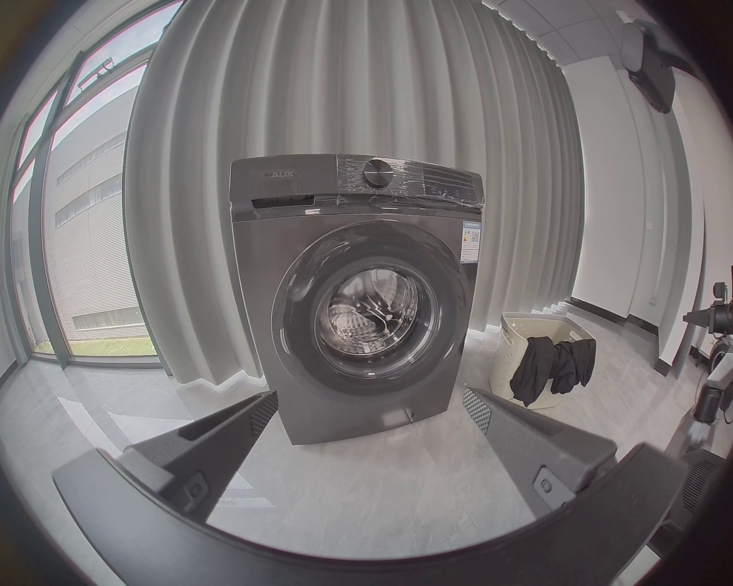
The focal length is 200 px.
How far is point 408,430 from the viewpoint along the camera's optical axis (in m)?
0.638

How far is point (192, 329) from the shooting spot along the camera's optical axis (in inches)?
26.75

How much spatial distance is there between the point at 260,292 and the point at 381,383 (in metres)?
0.376

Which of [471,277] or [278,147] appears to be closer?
[471,277]

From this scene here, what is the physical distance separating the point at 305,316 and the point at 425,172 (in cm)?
41.0

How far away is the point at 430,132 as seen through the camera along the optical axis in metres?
0.789

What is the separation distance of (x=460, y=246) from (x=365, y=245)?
0.838ft

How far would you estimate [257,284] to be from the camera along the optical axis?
382 mm

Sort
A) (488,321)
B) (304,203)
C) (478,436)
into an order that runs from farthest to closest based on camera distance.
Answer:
1. (488,321)
2. (478,436)
3. (304,203)

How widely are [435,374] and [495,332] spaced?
1.053 meters

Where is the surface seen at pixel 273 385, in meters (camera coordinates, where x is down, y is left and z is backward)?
(0.241, 0.241, -0.461)

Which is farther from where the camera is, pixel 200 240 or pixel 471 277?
pixel 200 240

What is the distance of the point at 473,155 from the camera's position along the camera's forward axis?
0.854 metres

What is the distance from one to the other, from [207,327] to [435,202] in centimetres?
98.1

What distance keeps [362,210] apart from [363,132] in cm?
60.9

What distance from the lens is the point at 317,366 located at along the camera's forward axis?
0.441m

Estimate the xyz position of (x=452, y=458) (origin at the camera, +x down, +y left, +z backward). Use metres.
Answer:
(0.554, -0.290, -0.508)

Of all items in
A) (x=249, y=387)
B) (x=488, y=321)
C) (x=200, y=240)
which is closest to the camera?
(x=200, y=240)

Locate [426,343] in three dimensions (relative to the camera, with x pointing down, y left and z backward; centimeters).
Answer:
(13.6, -16.0, -50.9)

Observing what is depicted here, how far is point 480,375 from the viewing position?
0.883 metres

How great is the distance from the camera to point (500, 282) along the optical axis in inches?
47.54

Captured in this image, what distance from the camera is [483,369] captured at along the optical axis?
3.023ft

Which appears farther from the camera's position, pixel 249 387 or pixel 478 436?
pixel 249 387
